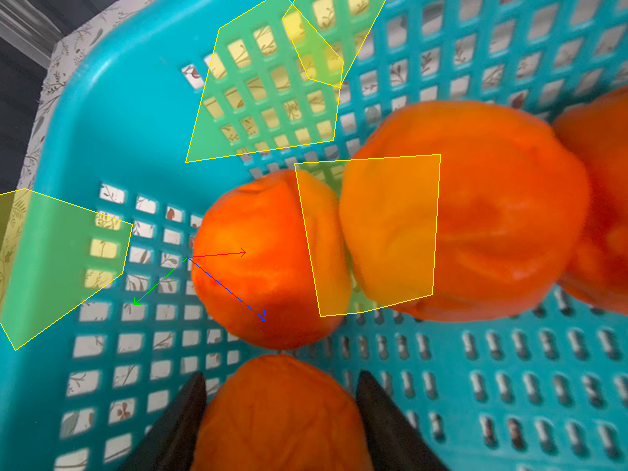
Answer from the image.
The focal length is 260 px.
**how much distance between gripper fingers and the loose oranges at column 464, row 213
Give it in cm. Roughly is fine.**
8

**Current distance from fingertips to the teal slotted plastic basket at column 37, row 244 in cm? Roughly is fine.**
9

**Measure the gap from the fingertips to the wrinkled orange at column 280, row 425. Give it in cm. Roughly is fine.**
3

